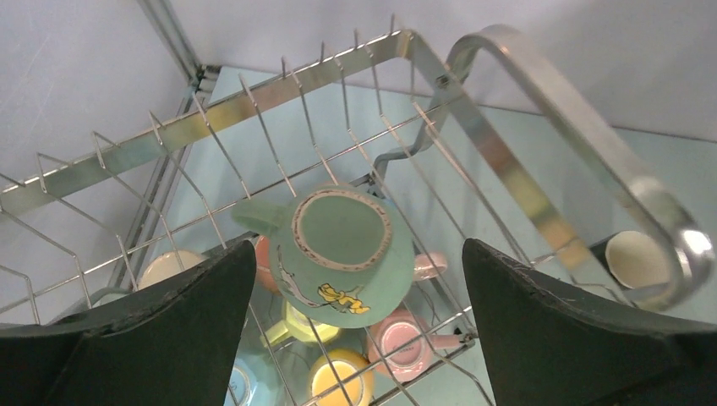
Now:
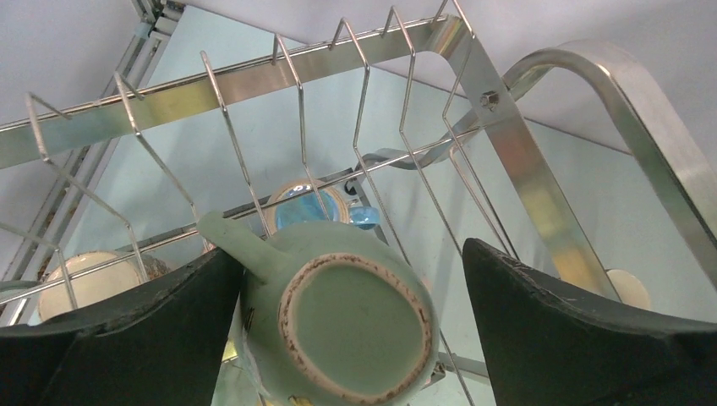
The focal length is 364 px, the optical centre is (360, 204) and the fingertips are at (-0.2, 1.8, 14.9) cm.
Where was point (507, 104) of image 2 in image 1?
[456, 84]
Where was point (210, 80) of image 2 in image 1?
[247, 94]
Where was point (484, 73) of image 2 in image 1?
[434, 63]
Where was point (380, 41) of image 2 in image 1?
[356, 55]
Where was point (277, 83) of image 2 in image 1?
[290, 94]
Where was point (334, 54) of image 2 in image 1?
[324, 69]
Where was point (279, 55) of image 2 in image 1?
[287, 73]
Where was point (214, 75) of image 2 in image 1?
[249, 90]
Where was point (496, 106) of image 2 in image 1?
[448, 86]
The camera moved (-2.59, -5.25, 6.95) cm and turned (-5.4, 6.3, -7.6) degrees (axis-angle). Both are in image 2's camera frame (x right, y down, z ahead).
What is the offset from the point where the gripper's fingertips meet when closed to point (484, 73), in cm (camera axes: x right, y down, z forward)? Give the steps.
Same point in image 1: (434, 63)
Lens distortion: small
Without the rotation = (434, 63) rotated by (5.4, -6.3, 7.6) degrees = (416, 34)
Parallax in x = 416 - 484 = -68 px
Pixels from centre = 416 - 360 = 56 px
Depth = (focal length * move right - pixels from centre * move ahead) / parallax = (364 * (-2.59) - 56 * 6.95) / (-68) = (-942.76 - 389.2) / (-68) = -1331.96 / (-68) = 19.6 cm
Right of the camera = (x - centre x) * depth / focal length = (484 - 360) * 19.6 / 364 = 6.7 cm
Down from the camera = (y - centre y) * depth / focal length = (73 - 204) * 19.6 / 364 = -7.1 cm
Offset = (right, down, depth) - fingertips = (6.7, -7.1, 19.6) - (-0.2, 1.8, 14.9) = (6.9, -8.9, 4.7) cm
If I closed now, would that point be between the fingertips? no
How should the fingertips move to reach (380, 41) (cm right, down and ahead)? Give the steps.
Same point in image 1: (356, 55)
Lens distortion: small
Without the rotation = (356, 55) rotated by (5.4, -6.3, 7.6) degrees = (338, 11)
Parallax in x = 338 - 380 = -42 px
Pixels from centre = 338 - 360 = -22 px
Depth = (focal length * move right - pixels from centre * move ahead) / parallax = (364 * (-2.59) - (-22) * 6.95) / (-42) = (-942.76 - (-152.9)) / (-42) = -789.86 / (-42) = 18.8 cm
Right of the camera = (x - centre x) * depth / focal length = (380 - 360) * 18.8 / 364 = 1.0 cm
Down from the camera = (y - centre y) * depth / focal length = (41 - 204) * 18.8 / 364 = -8.4 cm
Offset = (right, down, depth) - fingertips = (1.0, -8.4, 18.8) - (-0.2, 1.8, 14.9) = (1.2, -10.2, 3.9) cm
If I closed now, would that point be between the fingertips? no
